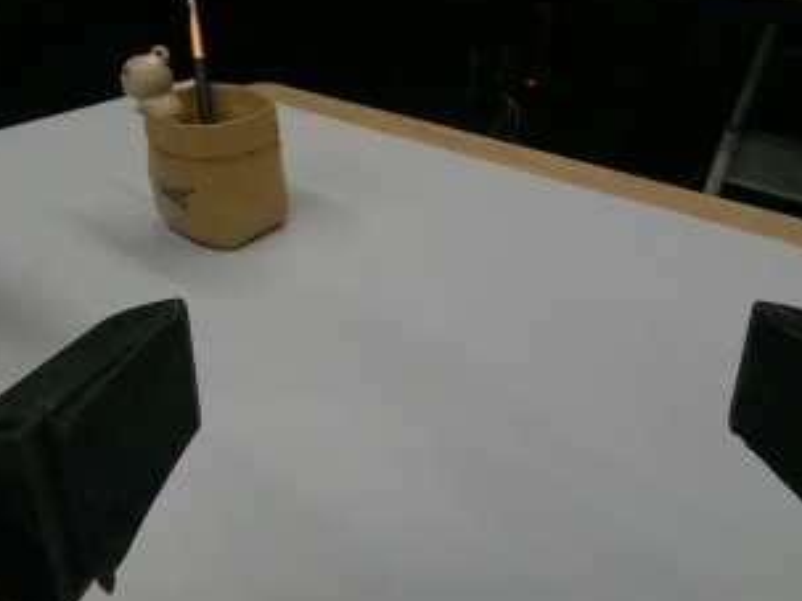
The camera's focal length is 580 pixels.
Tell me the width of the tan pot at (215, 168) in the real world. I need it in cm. Around 7.6 cm
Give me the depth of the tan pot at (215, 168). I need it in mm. Around 315 mm
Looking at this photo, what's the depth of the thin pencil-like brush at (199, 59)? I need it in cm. Around 34.6 cm
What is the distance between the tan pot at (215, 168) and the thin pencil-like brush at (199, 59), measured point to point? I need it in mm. Around 82 mm
